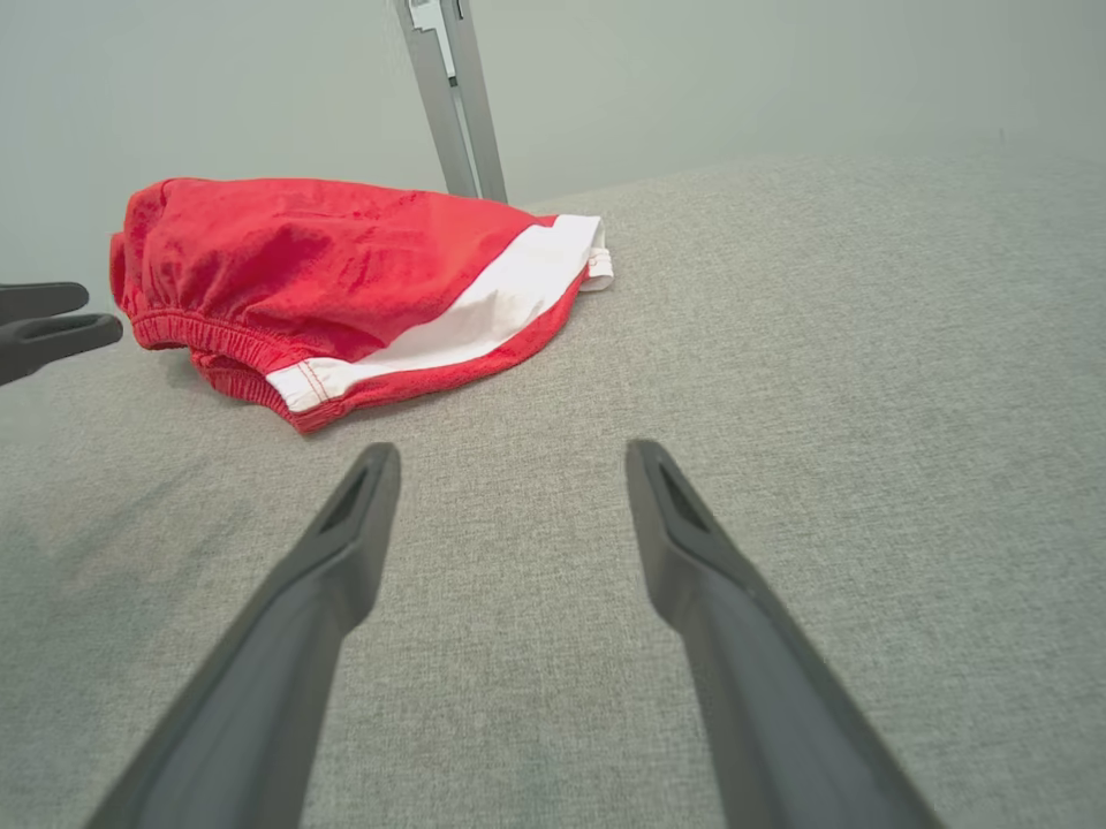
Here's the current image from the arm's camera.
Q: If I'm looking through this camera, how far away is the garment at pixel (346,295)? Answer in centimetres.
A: 26.9 cm.
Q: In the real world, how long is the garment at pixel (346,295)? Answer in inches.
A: 9.7 in.
